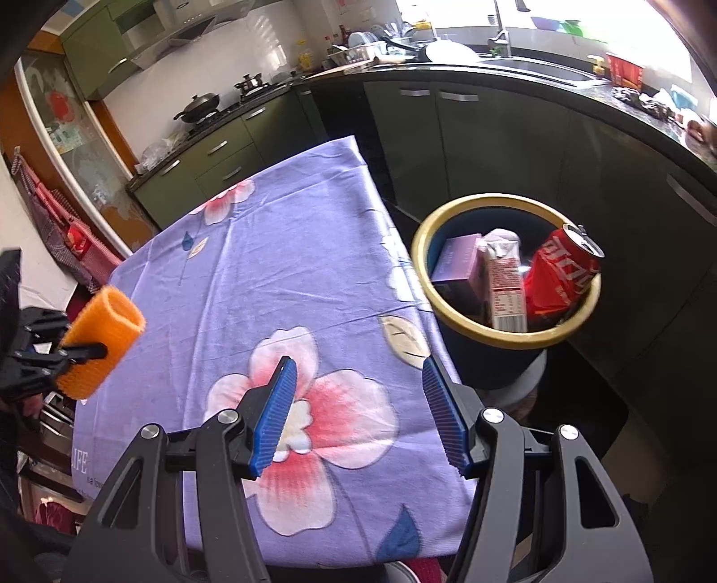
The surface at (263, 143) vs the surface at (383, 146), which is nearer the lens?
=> surface at (383, 146)
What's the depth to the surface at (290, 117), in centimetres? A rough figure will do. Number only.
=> 153
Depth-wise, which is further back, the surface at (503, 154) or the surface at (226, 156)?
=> surface at (226, 156)
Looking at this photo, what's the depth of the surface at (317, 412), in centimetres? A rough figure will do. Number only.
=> 19
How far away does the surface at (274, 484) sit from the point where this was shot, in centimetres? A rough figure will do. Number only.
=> 16
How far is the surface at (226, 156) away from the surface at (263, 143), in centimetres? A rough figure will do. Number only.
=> 26
